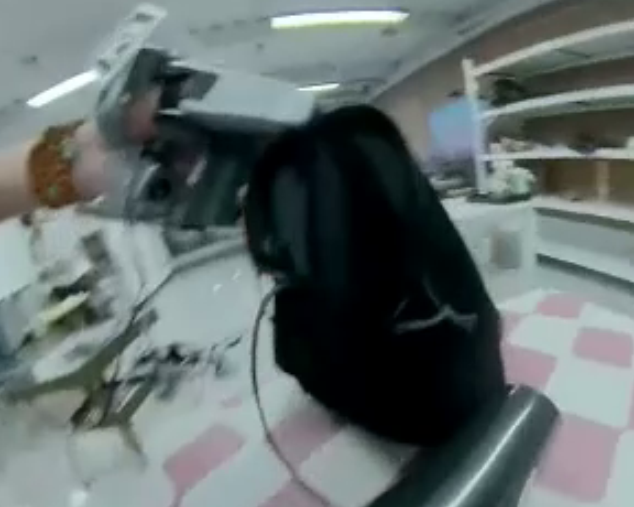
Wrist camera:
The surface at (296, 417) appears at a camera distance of 29.8 centimeters.
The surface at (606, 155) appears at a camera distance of 189.4 centimeters.
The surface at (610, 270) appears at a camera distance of 193.9 centimeters.
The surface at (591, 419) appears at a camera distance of 18.5 centimeters.
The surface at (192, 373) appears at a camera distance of 221.6 centimeters.
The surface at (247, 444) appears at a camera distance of 27.9 centimeters.
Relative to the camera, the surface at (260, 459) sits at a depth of 25.4 centimeters.
